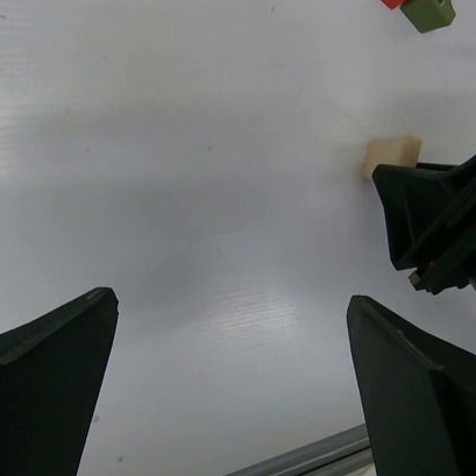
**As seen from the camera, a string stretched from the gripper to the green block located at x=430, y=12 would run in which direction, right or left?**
right

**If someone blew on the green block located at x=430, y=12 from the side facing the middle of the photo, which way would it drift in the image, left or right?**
right

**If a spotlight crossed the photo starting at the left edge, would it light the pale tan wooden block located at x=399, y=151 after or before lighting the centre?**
after

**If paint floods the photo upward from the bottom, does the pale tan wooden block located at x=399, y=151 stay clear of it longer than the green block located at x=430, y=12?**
no

